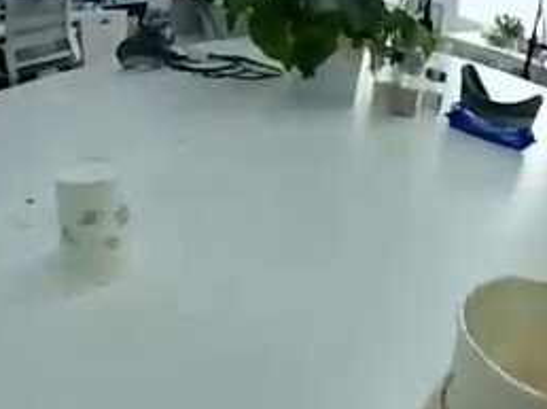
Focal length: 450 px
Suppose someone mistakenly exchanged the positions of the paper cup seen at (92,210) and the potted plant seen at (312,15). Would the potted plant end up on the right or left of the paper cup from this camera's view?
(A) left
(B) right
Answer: A
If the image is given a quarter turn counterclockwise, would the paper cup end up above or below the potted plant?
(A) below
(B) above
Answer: A
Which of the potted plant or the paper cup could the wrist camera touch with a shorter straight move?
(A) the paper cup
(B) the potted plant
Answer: A
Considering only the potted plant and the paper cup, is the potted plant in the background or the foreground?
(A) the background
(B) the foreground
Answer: A
